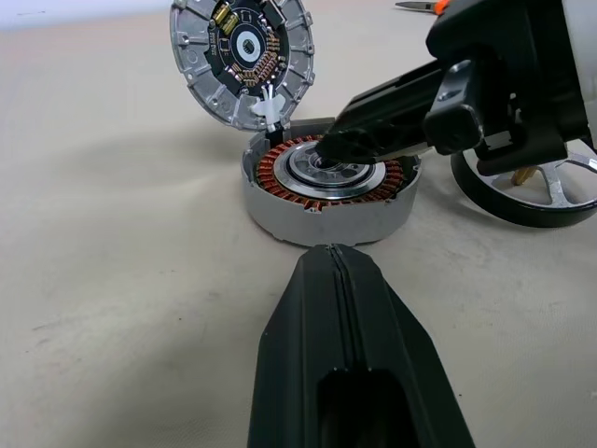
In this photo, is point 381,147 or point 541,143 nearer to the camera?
point 541,143

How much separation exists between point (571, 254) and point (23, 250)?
0.269 meters

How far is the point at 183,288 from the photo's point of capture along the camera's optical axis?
16.0 cm

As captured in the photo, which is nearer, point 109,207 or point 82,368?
point 82,368

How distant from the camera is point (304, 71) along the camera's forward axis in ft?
0.744

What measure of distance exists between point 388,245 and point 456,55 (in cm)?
9.1

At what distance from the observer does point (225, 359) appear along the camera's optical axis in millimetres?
134

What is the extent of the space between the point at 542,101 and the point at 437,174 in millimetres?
118

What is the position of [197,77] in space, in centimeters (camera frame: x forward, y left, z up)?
(18.1, 5.0, 7.3)

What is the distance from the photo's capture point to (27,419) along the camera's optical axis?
11.8 cm

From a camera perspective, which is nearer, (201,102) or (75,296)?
(75,296)

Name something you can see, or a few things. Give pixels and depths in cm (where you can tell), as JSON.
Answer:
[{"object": "spoked rotor", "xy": [545, 191]}, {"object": "lid", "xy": [240, 57], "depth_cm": 20.1}, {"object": "motor housing", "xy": [326, 186], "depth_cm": 17.9}]

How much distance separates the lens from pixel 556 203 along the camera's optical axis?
0.583 ft

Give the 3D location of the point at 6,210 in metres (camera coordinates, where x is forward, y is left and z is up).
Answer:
(0.206, 0.167, 0.007)

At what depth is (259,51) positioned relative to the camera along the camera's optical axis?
20.8cm

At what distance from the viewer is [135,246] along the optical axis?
0.181 metres

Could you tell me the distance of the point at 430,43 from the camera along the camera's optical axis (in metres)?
0.120

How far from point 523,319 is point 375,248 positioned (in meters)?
0.069
